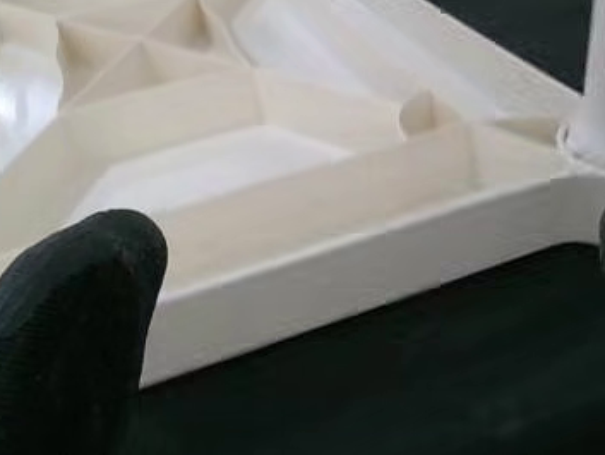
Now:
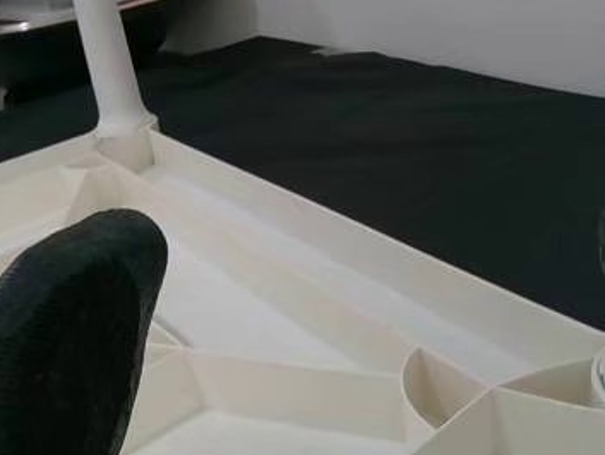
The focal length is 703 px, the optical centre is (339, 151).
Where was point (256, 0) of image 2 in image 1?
out of view
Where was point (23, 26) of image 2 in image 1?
out of view
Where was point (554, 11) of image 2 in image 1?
out of view
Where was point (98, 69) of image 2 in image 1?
out of view
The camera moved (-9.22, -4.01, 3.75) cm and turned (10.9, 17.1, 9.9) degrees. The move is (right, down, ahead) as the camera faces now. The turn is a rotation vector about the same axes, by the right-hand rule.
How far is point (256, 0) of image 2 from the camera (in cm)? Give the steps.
In image 1: out of view, so can't triangulate
Estimated depth ~ 99.8 cm
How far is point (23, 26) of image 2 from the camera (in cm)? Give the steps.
In image 1: out of view, so can't triangulate
Estimated depth ~ 86.3 cm
